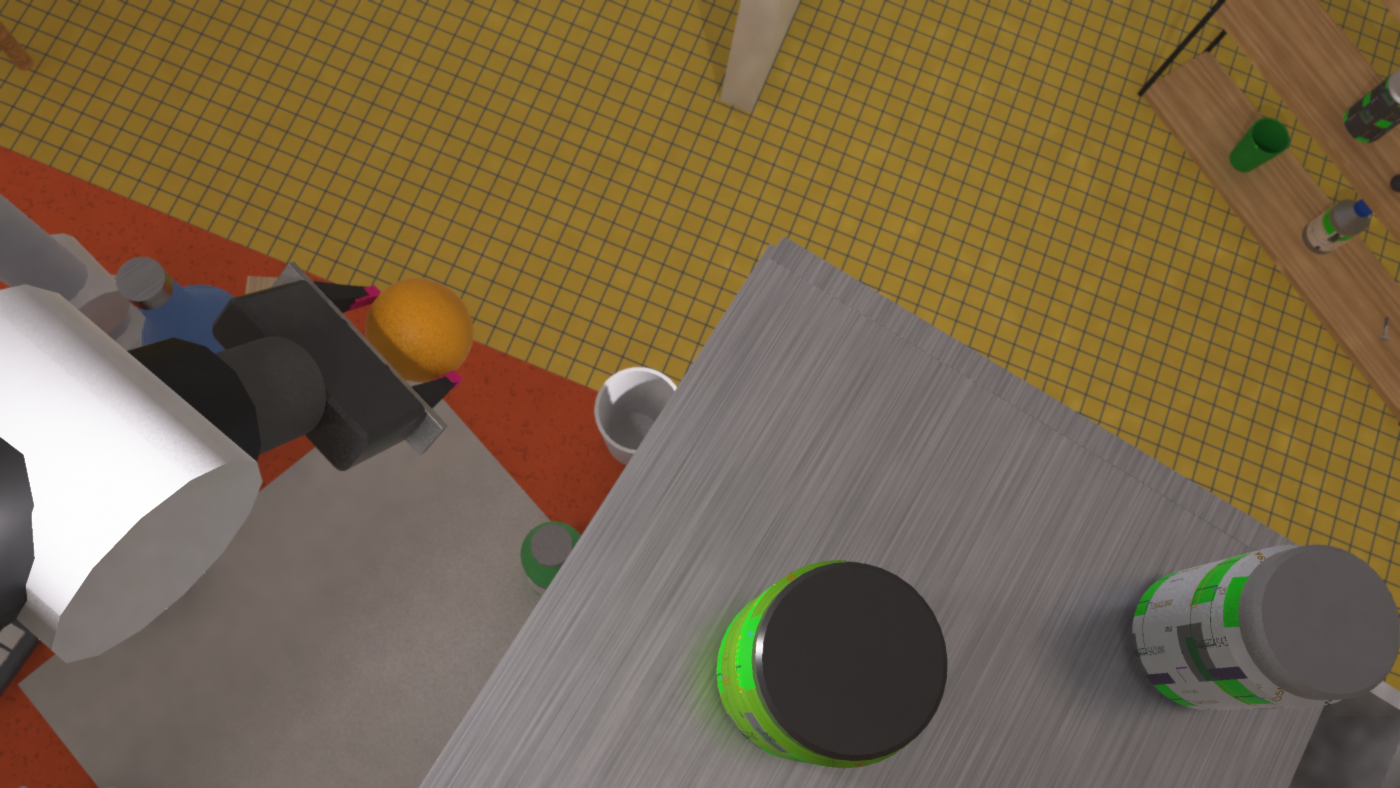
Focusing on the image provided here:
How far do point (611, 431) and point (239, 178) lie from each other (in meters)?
1.259

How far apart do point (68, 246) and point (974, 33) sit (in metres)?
1.718

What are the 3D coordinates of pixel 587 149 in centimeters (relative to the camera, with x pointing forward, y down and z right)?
(213.2, -42.2, -19.4)

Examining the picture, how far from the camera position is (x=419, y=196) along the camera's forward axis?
2084 mm

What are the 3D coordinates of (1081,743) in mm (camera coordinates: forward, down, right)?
(541, 153, 167)

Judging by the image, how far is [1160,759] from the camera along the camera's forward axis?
542 mm

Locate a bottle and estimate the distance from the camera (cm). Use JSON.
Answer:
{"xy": [546, 552], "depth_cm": 89.8}

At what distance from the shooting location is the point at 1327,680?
0.448 meters

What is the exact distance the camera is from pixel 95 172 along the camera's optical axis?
6.710 ft

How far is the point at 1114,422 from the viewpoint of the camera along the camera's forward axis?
2087 mm

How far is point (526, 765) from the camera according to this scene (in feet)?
1.702

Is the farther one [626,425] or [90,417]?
[626,425]

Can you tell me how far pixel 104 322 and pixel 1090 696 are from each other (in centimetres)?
80.8

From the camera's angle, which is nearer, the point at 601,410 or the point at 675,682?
the point at 675,682

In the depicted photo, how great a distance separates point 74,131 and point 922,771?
199.9 cm

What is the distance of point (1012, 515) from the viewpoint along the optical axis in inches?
22.24

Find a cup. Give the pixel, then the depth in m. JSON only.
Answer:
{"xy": [630, 408], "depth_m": 1.083}

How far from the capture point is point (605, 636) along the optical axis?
1.756 ft
